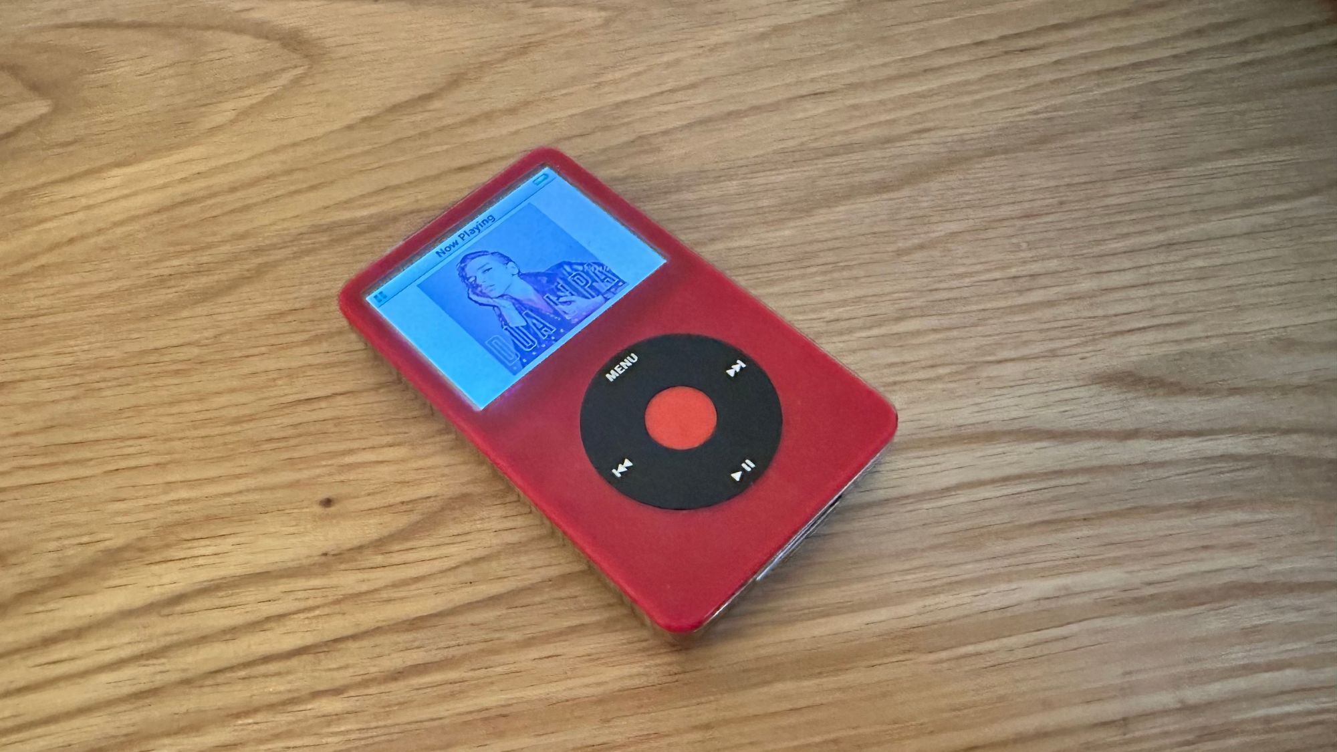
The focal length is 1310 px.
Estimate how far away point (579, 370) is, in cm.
26.5
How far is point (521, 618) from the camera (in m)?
0.25
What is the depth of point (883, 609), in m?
0.25
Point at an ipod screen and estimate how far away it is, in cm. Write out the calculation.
Pixel: (513, 285)
Endpoints: (409, 341), (623, 226)
Apparent size = √((623 − 409)² + (341 − 226)²) = 243 px
Physical size ≈ 5.1 cm
Distance = focal length × physical size ÷ apparent size = 1310 × 5.1 ÷ 243 = 27.5 cm
